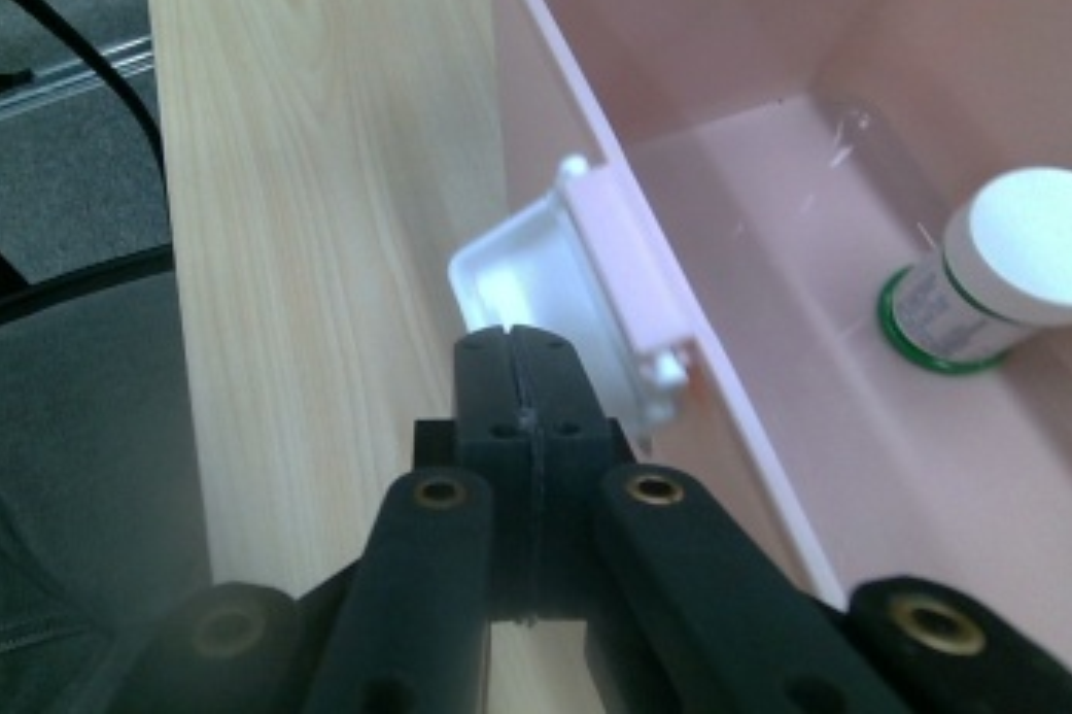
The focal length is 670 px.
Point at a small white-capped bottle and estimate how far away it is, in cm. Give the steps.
Pixel: (1008, 282)
Edge pixels: (968, 204), (1031, 335)
Span in pixels = √((1031 - 968)² + (335 - 204)²) = 145 px
Physical span ≈ 3.9 cm
Distance = focal length × physical span / span in pixels = 670 × 3.9 / 145 = 18.0 cm
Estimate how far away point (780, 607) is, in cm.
5.6
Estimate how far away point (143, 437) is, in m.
0.31
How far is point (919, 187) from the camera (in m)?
0.24
